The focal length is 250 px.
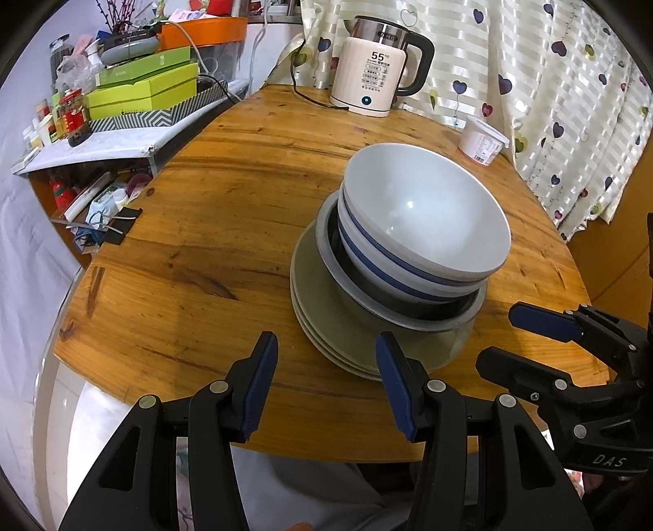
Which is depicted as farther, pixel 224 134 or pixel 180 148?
pixel 180 148

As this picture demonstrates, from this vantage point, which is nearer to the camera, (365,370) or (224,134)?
(365,370)

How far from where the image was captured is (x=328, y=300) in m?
0.158

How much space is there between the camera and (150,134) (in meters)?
0.318

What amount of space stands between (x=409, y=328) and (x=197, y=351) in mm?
140

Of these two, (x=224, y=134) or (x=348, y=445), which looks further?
(x=224, y=134)

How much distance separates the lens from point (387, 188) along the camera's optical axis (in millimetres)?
167

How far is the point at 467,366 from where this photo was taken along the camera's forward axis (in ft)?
0.596

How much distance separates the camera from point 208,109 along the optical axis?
423mm

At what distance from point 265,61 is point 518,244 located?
794 millimetres

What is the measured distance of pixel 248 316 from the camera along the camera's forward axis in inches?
7.00

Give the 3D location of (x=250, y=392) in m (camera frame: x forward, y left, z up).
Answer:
(0.076, 0.025, -0.040)

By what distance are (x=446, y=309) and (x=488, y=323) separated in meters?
0.121

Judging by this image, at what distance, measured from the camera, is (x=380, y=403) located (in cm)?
15.7

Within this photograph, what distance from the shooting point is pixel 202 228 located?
216mm

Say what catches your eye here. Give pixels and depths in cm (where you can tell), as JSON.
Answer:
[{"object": "metal bowl", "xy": [408, 319], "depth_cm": 12.6}, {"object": "white plastic tub", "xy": [480, 140], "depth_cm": 41.2}, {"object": "blue band", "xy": [401, 257]}, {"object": "white electric kettle", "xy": [378, 69], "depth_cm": 38.0}, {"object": "curtain", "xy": [551, 82]}, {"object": "round wooden table", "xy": [227, 220], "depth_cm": 22.7}]

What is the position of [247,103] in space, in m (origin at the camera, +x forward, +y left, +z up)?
(0.421, 0.163, 0.357)

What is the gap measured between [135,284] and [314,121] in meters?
0.389
